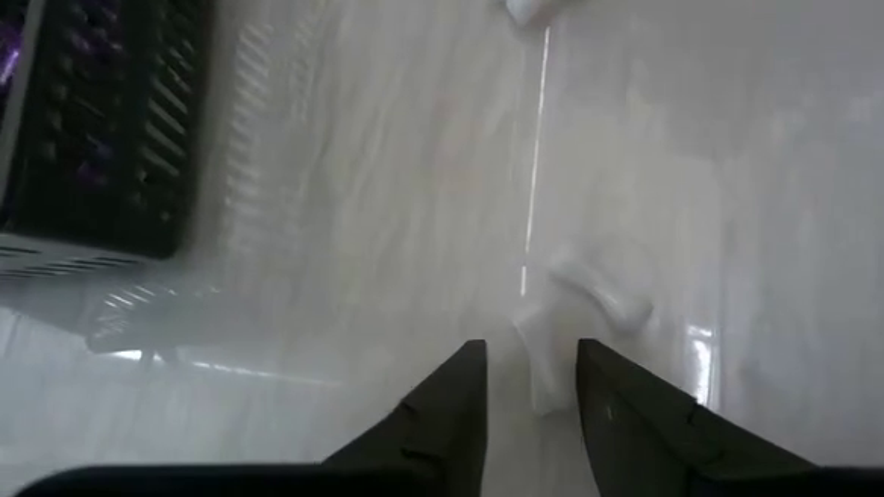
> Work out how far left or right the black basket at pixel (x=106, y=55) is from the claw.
9.7 centimeters to the left
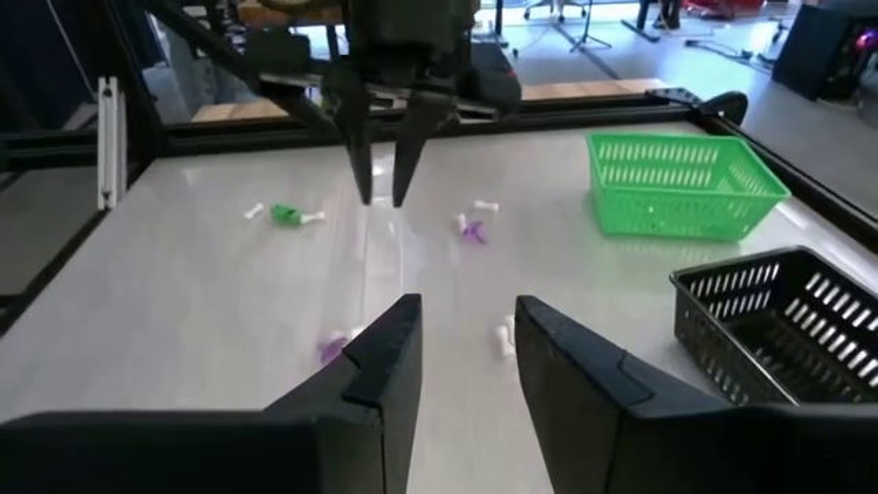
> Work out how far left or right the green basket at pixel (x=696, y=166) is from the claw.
25.7 centimeters to the right
